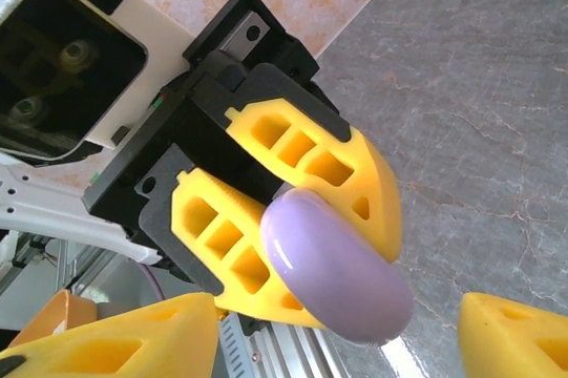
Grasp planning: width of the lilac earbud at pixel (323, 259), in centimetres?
The lilac earbud at pixel (323, 259): about 2.3 cm.
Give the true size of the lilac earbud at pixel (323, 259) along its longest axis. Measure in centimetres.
Probably 4.7 cm.
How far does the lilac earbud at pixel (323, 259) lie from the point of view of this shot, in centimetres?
Somewhere near 9.9 cm.
